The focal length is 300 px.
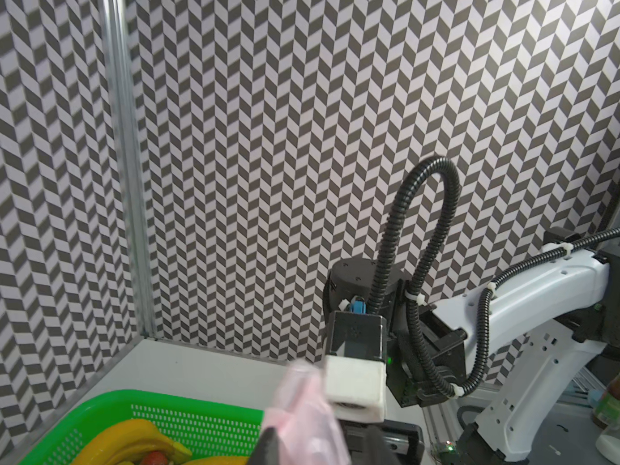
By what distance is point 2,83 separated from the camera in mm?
438

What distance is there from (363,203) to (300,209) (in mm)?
133

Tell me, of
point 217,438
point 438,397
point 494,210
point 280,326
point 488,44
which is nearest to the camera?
point 438,397

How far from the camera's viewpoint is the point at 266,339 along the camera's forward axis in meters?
0.745

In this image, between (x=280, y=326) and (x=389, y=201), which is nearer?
(x=389, y=201)

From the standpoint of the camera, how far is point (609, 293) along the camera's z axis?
1.007ft

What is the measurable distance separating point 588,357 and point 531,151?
0.379m

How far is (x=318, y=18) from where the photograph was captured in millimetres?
570

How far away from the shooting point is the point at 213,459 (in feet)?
1.410

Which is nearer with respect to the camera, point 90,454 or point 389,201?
point 90,454

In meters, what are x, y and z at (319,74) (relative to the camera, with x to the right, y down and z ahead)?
(0.021, -0.268, 0.589)

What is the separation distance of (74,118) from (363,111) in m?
0.511

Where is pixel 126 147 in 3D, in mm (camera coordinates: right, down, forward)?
(-376, -157, 644)

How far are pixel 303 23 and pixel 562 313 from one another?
1.865ft

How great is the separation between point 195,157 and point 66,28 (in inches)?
9.91

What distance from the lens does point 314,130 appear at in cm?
61.3

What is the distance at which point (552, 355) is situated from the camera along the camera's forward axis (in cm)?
35.9

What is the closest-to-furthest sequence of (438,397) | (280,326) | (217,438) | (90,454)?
(438,397) → (90,454) → (217,438) → (280,326)

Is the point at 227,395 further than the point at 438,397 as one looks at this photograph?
Yes

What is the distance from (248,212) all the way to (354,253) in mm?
247

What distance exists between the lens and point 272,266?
2.276ft

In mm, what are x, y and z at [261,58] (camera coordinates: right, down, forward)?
(-87, -295, 594)

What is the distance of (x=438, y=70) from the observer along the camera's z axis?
0.569 meters
